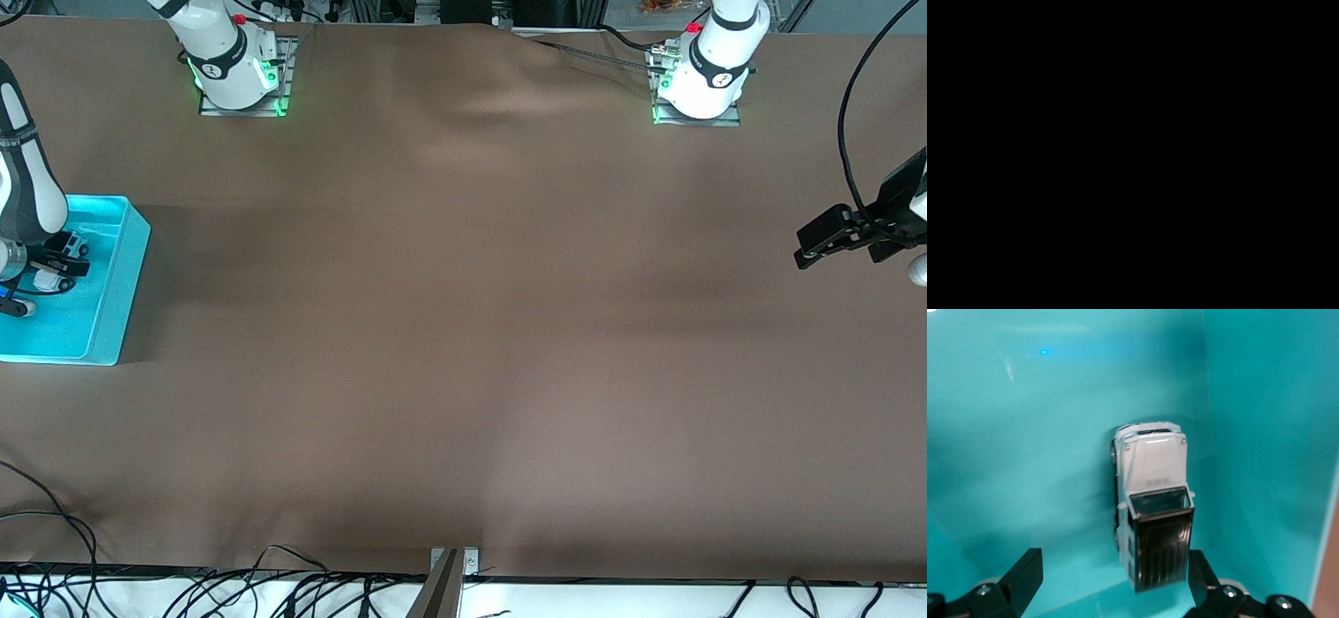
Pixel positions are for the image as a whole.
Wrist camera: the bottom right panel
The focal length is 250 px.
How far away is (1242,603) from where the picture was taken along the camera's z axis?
9.8 cm

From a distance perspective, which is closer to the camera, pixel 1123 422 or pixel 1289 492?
pixel 1289 492

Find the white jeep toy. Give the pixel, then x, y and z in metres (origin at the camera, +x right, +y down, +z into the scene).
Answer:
[1151, 502], at (0.011, 0.025, 0.163)

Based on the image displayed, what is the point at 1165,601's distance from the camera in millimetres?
236

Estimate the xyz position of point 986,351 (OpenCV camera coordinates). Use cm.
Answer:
(-8.4, -6.4, 14.0)

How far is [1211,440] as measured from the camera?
20.8 cm

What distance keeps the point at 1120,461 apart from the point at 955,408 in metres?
0.104

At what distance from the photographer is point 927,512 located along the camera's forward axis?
0.170 metres

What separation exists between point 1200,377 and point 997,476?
162mm

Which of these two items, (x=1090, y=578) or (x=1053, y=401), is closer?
(x=1053, y=401)

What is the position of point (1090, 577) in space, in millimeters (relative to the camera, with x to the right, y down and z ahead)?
(-43, 109, 240)

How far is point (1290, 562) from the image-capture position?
0.552 feet

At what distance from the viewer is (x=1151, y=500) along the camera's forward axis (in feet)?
0.538

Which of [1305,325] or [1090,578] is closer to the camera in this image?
[1305,325]

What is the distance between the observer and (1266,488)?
0.544 feet

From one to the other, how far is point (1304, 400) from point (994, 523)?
0.214 meters

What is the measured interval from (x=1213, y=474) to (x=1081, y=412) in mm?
128

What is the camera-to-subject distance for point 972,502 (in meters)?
0.176
